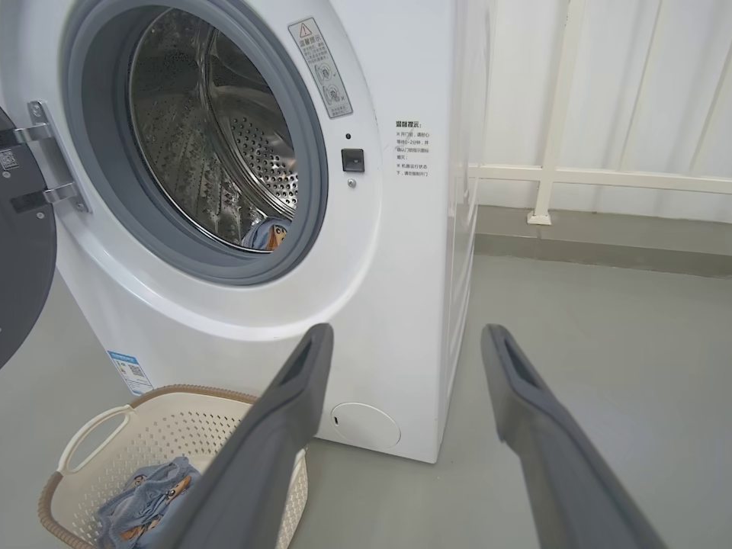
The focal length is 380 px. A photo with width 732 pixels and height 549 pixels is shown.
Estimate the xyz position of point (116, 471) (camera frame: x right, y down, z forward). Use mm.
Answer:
(-332, 262, 515)

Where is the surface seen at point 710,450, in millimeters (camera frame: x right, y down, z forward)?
(524, 269, 523)

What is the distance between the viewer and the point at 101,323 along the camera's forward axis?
0.608 metres

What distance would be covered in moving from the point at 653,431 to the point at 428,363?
0.438 metres

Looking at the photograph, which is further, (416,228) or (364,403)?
(364,403)

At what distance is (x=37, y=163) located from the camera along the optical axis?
448 millimetres

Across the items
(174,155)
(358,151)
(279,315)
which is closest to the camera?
(358,151)

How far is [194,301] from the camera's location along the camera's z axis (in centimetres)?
53.4

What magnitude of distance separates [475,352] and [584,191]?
2.460 ft

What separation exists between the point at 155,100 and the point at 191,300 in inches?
11.78

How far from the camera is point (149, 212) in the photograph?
0.513m

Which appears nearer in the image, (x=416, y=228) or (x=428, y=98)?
(x=428, y=98)

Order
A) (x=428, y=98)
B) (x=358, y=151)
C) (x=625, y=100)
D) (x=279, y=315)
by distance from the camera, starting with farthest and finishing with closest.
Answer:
(x=625, y=100) > (x=279, y=315) > (x=358, y=151) > (x=428, y=98)

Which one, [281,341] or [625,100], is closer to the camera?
[281,341]

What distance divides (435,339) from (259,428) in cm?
35.0

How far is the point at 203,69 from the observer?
2.175ft

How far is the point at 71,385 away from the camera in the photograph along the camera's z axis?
77.1 centimetres

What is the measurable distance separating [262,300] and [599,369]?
2.059 ft

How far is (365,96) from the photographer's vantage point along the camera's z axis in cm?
31.5

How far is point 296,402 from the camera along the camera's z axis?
0.253 feet

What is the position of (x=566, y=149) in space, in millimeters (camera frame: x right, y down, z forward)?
(570, -359, 1037)

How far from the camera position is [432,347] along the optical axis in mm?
411

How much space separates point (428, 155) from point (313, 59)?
12.6 centimetres
